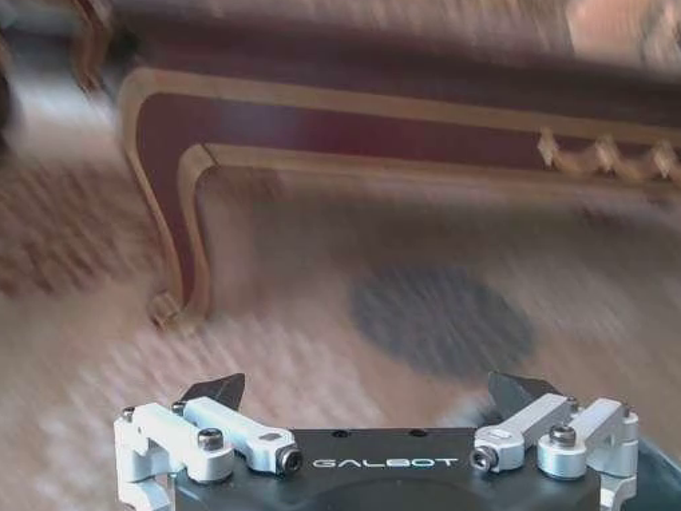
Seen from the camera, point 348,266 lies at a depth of 114 cm.
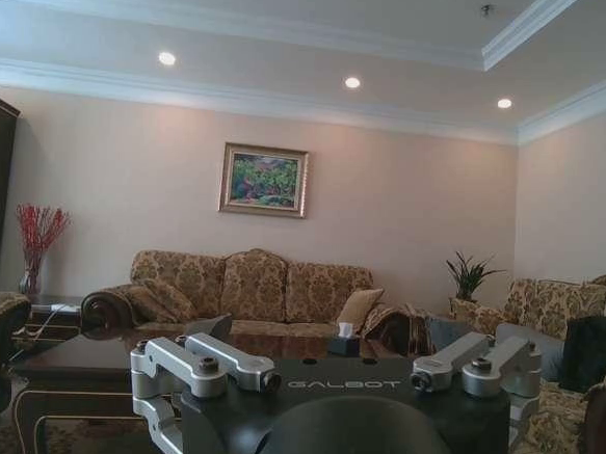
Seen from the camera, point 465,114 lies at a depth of 406 cm.
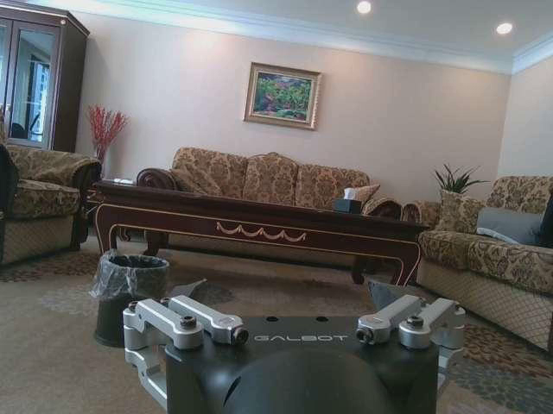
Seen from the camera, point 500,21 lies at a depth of 329 cm.
